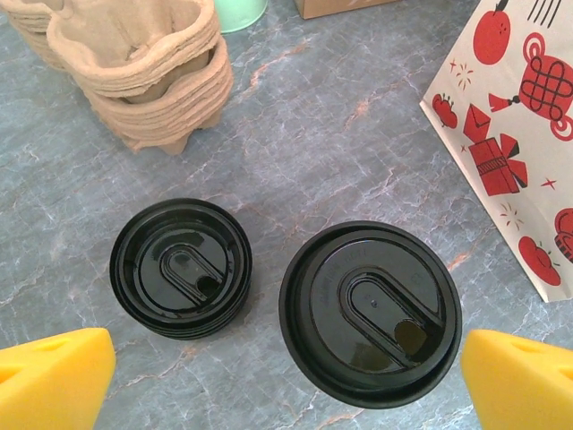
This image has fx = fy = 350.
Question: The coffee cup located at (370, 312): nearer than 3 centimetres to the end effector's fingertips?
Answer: No

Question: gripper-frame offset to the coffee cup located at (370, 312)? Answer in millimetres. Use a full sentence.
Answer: You'd move 39 millimetres to the right, 39 millimetres down and 58 millimetres forward.

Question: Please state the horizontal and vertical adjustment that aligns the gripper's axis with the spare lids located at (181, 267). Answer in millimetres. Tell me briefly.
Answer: You'd move 73 millimetres to the left and 66 millimetres down.

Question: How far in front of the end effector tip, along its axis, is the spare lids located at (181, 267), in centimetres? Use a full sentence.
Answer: The forward distance from the fingertips along the gripper's pointing direction to the spare lids located at (181, 267) is 13.3 centimetres.

